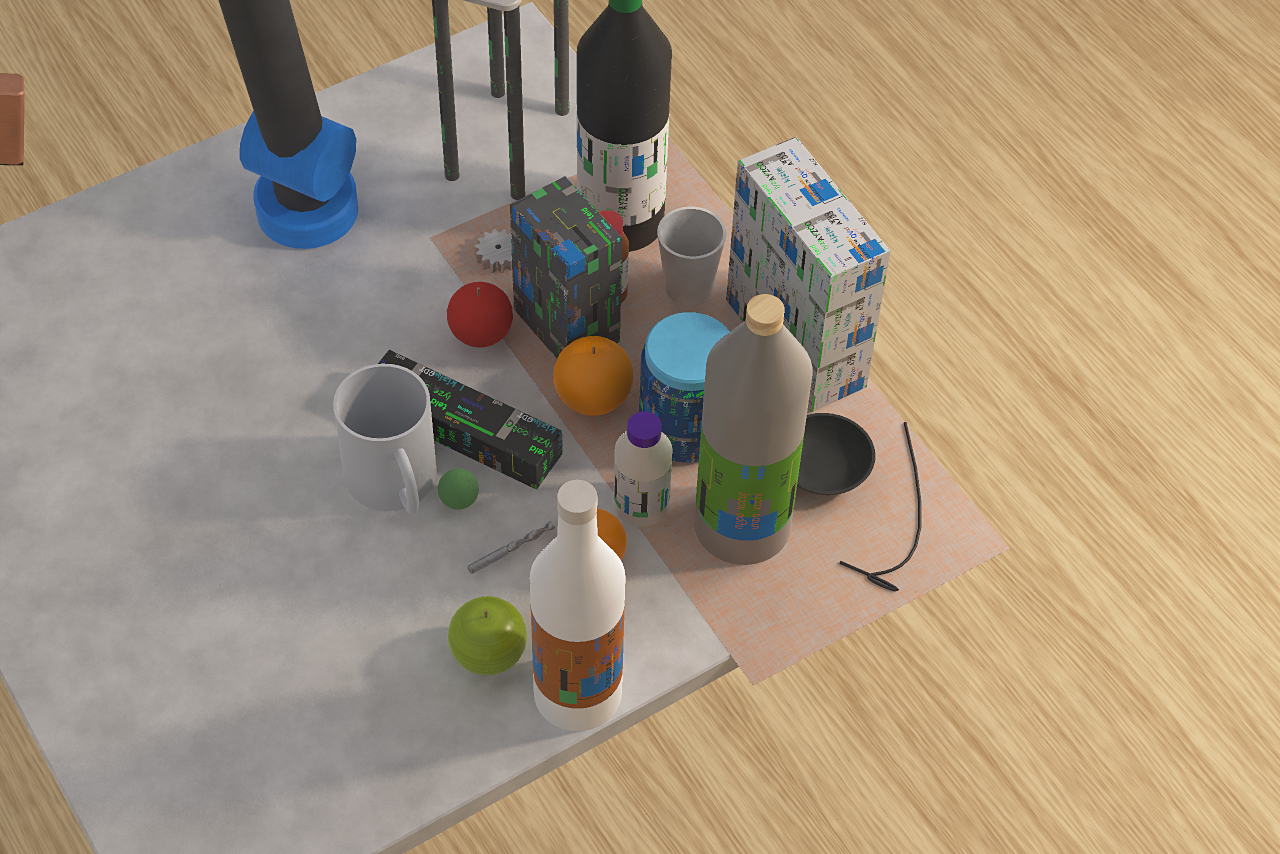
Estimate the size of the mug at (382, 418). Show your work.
Real size ≈ 13.4 cm
Edge pixels: (378, 364), (391, 510)
Apparent size = √((391 − 378)² + (510 − 364)²) = 147 px
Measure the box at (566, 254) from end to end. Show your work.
Real size ≈ 15.3 cm
Edge pixels: (563, 177), (570, 342)
Apparent size = √((570 − 563)² + (342 − 177)²) = 165 px
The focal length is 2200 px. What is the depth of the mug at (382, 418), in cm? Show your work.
Distance from the camera = focal length × real size ÷ apparent size = 2200 × 13.4 ÷ 147 = 200.5 cm
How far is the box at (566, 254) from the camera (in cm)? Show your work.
Distance from the camera = focal length × real size ÷ apparent size = 2200 × 15.3 ÷ 165 = 204.0 cm
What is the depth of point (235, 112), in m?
3.189
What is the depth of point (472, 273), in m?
2.169
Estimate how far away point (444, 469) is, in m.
2.031
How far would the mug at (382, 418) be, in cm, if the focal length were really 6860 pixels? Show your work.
Distance from the camera = focal length × real size ÷ apparent size = 6860 × 13.4 ÷ 147 = 625.3 cm
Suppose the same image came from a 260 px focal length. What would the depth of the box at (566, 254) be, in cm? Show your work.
Distance from the camera = focal length × real size ÷ apparent size = 260 × 15.3 ÷ 165 = 24.1 cm
